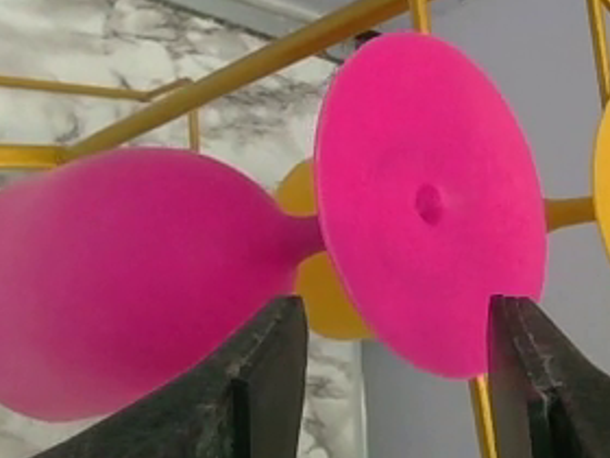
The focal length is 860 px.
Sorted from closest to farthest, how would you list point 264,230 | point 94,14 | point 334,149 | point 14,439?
point 334,149
point 264,230
point 14,439
point 94,14

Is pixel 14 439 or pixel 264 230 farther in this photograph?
pixel 14 439

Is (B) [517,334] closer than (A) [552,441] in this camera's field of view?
No

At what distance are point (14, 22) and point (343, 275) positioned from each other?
1.284ft

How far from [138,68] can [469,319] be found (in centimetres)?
39.9

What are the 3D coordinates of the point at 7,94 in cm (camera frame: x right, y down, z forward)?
(-15.7, -7.2, 48.4)

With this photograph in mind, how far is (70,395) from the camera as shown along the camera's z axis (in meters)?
0.259

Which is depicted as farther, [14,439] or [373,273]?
[14,439]

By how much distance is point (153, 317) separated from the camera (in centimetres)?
23.1

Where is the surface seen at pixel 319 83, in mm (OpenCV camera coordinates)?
(12, -107, 637)

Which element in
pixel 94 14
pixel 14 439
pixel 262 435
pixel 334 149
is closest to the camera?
pixel 262 435

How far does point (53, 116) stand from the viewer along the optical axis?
0.500m

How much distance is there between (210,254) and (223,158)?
0.351 m

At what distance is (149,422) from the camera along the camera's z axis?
0.307 ft

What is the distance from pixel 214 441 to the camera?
87 millimetres

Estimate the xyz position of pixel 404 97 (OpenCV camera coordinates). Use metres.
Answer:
(0.021, -0.028, 0.180)

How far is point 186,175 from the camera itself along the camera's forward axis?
23.8 cm

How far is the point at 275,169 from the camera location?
0.596 meters

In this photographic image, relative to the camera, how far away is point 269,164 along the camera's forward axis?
594 mm

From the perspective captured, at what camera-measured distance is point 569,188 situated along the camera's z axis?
1.807 ft

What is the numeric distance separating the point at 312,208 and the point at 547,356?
9.05 inches

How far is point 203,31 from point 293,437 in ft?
1.559

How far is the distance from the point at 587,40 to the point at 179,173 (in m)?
0.397
